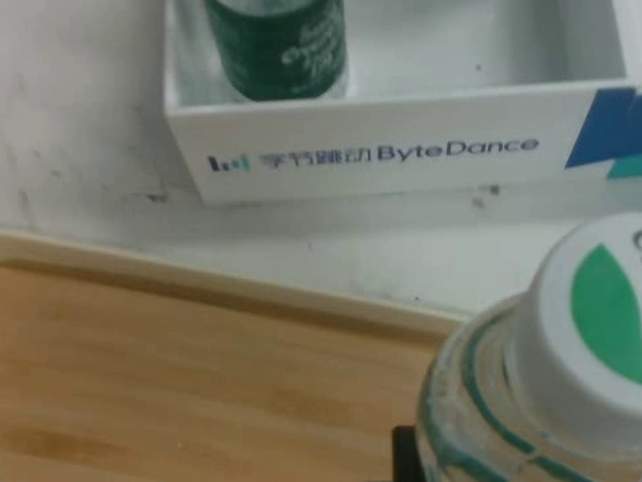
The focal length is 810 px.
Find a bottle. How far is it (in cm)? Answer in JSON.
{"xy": [282, 47], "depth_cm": 33.2}
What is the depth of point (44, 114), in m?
0.405
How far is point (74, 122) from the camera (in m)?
0.404
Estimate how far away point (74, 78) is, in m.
0.413
